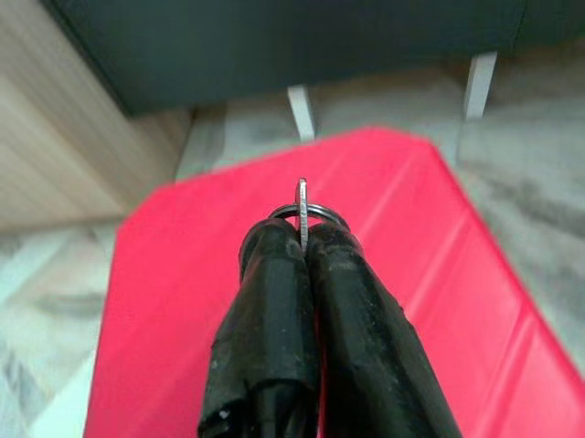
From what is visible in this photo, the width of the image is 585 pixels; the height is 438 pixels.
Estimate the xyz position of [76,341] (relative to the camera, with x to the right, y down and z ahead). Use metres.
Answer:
(-0.449, 0.263, 0.767)

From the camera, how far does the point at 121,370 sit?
0.725 ft

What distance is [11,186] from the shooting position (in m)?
0.758

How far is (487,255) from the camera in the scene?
8.23 inches

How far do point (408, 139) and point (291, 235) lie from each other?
0.744ft

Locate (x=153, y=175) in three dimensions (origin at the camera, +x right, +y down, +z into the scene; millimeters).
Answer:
(-333, -97, 886)

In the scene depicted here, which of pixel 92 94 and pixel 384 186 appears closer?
pixel 384 186

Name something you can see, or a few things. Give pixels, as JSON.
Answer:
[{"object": "small metal key ring", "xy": [303, 212]}]

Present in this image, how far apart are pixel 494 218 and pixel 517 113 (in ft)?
1.021

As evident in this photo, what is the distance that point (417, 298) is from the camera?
0.665ft

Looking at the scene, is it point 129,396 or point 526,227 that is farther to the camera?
point 526,227

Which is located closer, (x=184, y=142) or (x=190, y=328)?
(x=190, y=328)

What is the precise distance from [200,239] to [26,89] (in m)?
0.521

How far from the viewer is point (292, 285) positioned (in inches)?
2.47

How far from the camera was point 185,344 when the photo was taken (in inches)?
8.67

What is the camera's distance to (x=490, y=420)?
162mm

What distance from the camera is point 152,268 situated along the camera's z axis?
263 mm

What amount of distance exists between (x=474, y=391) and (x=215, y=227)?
18.8 cm
